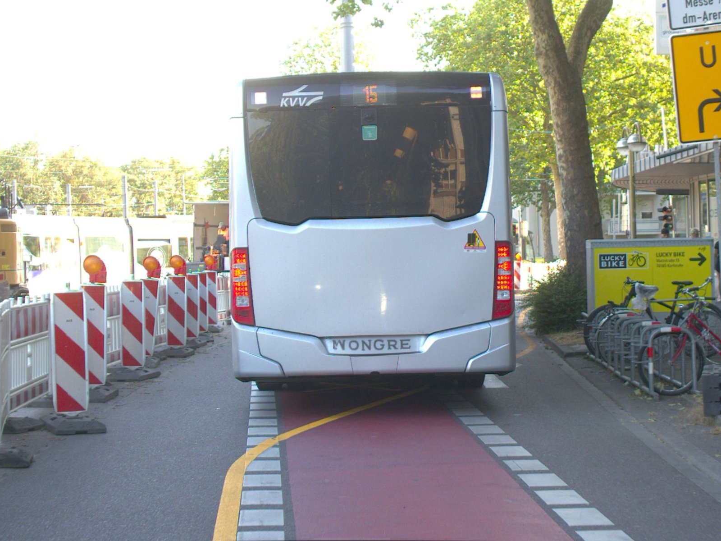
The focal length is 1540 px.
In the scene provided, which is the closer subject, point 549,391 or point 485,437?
point 485,437

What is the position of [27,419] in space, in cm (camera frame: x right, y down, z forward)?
(-284, 126, 1317)

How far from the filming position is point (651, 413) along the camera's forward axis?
45.6 ft

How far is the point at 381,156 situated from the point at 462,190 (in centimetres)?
75

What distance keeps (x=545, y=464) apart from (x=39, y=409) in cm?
604

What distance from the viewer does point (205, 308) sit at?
81.0 feet

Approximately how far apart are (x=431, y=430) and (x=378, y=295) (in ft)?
3.97

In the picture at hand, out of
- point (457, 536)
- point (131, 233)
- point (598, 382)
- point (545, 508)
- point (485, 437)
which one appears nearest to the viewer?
point (457, 536)

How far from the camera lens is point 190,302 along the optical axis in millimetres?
22757

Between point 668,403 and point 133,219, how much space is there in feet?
162

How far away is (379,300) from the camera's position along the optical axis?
13108 millimetres

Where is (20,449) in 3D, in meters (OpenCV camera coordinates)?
(-2.61, 1.36, 11.82)

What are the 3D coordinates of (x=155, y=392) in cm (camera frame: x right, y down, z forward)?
(-223, 131, 1676)

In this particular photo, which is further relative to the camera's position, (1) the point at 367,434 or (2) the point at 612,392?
(2) the point at 612,392

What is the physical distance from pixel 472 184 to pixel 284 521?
5.11 meters

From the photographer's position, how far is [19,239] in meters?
32.0

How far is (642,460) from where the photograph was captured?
10992mm

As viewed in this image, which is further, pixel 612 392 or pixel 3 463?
pixel 612 392

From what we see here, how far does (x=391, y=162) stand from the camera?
13059 millimetres

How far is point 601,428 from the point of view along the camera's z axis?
12981 millimetres

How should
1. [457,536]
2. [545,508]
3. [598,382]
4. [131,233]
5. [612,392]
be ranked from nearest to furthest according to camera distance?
[457,536]
[545,508]
[612,392]
[598,382]
[131,233]

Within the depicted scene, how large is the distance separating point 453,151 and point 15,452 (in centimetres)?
449

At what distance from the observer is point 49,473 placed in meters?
10.6
